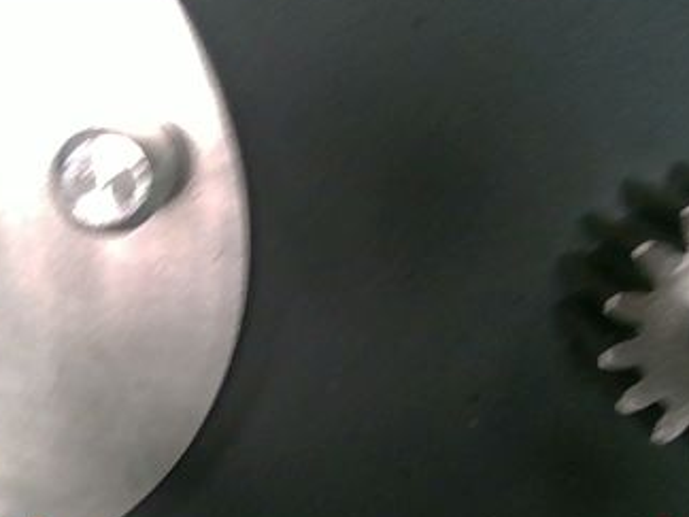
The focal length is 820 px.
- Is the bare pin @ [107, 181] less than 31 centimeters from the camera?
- Yes.
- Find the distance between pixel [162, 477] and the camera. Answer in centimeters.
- ~14 centimeters.
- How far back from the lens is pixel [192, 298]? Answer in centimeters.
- ~14 centimeters.
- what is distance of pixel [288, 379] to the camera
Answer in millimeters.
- ~147 millimeters.
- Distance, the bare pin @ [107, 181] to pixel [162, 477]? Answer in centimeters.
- ~5 centimeters.
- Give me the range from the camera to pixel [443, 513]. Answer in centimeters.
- ~16 centimeters.
